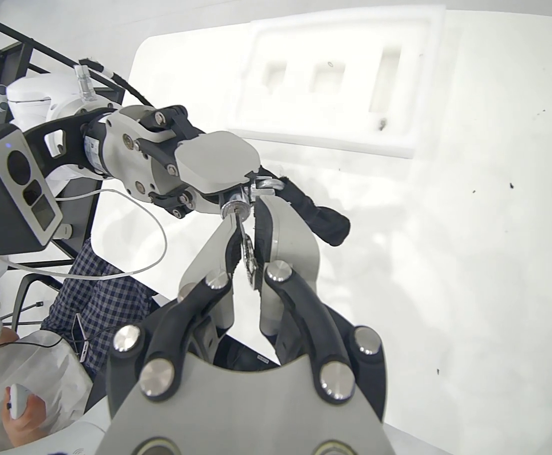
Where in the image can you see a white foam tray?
(x=339, y=79)
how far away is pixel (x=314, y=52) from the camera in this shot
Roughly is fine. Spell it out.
Fourteen inches.
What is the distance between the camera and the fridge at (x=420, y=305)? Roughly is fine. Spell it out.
Fridge not found.
